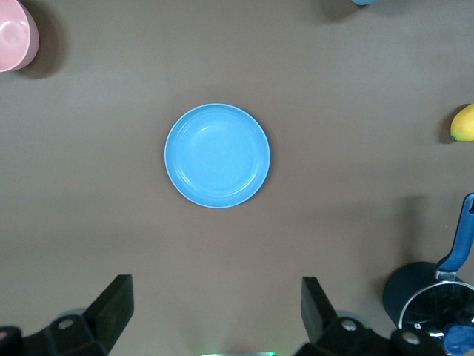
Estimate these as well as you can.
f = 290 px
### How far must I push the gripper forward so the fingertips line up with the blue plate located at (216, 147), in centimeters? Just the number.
40.2

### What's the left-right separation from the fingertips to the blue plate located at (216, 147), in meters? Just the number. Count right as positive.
-0.028

